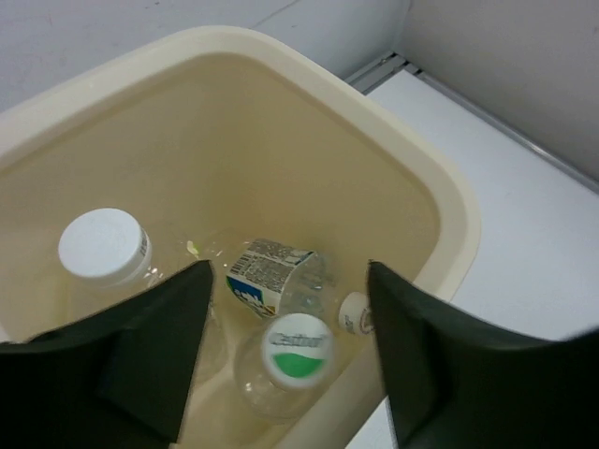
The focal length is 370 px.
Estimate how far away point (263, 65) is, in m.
0.218
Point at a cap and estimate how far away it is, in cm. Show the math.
Location: (105, 248)
Edge pixels: (80, 216), (127, 281)
Size in pixels = sqrt((127 - 80)**2 + (281 - 216)**2) = 80 px
Real size ~ 4.0 cm
Depth = focal length * real size / size in pixels = 370 * 4.0 / 80 = 18.5 cm
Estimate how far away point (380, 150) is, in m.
0.203
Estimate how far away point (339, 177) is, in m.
0.237
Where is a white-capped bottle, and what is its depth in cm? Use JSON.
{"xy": [279, 280], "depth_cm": 29.4}
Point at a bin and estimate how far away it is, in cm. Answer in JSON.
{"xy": [211, 130], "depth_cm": 25.1}
